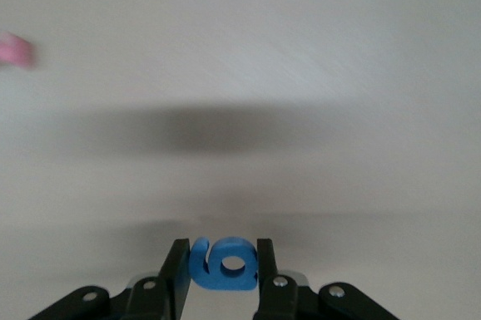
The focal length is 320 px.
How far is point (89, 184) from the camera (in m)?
0.191
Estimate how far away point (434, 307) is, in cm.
20.0
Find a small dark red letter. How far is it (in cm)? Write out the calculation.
Pixel: (2, 51)
Opposite edges: (6, 34), (6, 64)
Span in pixels = 64 - 34 = 30 px
Actual span ≈ 1.7 cm
Depth = focal length × actual span / span in pixels = 320 × 1.7 / 30 = 18.1 cm
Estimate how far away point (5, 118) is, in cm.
18.6
